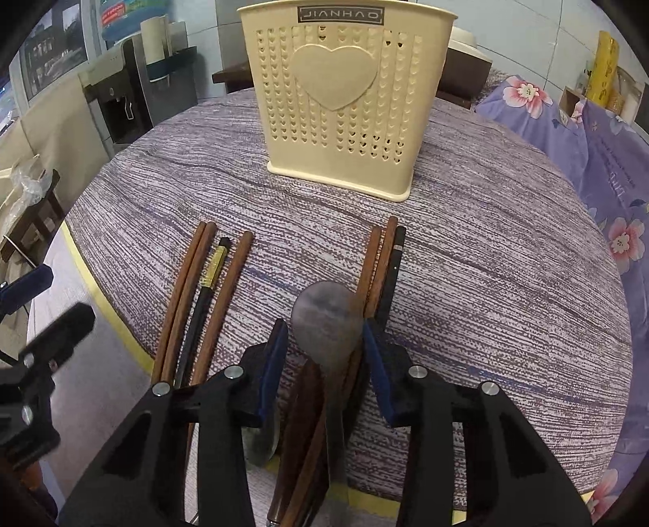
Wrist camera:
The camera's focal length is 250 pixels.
Question: Work out how far the cream plastic utensil holder at 338,97 is from the camera's viewpoint. Use a full sentence.
Answer: The estimated depth of the cream plastic utensil holder at 338,97 from the camera is 14.0 centimeters.

Question: What's the straight distance from the metal spoon at 326,320 over to the cream plastic utensil holder at 338,97? Use a full sentence.
Answer: In the real scene, the metal spoon at 326,320 and the cream plastic utensil holder at 338,97 are separated by 14.1 centimeters, point to point.

Question: Given the metal spoon at 326,320 and the surface at 399,147, return the one farther from the camera. Use a full sentence.
Answer: Comparing how far the metal spoon at 326,320 and the surface at 399,147 are from the camera, the farther is the surface at 399,147.

